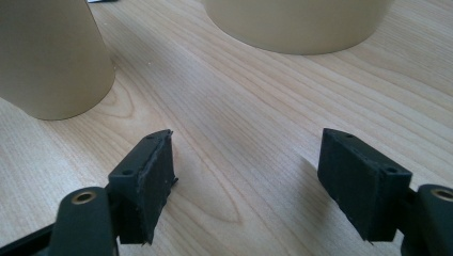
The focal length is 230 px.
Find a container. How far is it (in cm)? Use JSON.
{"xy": [298, 25], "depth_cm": 12.8}
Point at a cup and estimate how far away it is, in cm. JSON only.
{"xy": [48, 59], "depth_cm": 9.4}
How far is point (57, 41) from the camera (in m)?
0.09
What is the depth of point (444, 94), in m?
0.13
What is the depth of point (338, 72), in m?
0.14
